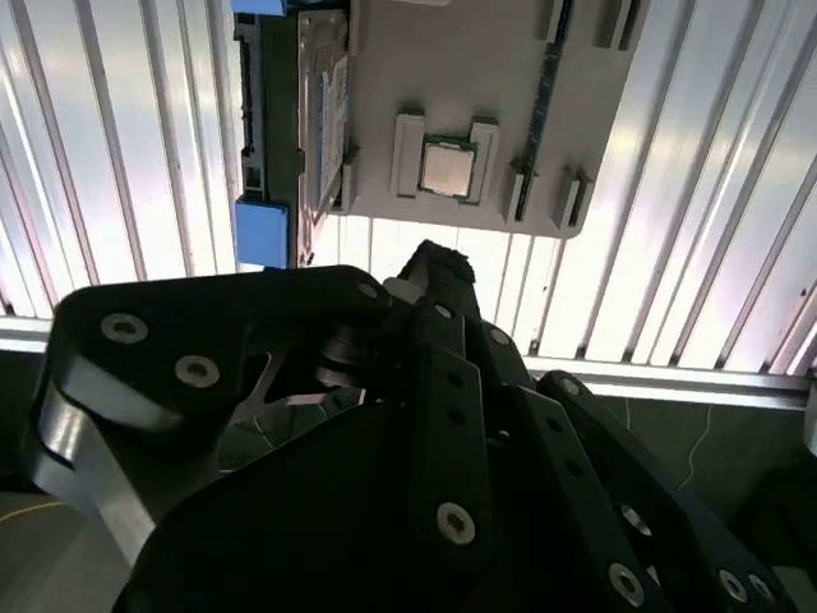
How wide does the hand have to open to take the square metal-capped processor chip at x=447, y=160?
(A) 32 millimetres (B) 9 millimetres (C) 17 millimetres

A

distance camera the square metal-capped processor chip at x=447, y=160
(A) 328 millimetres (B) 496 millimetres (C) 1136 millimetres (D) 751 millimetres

A

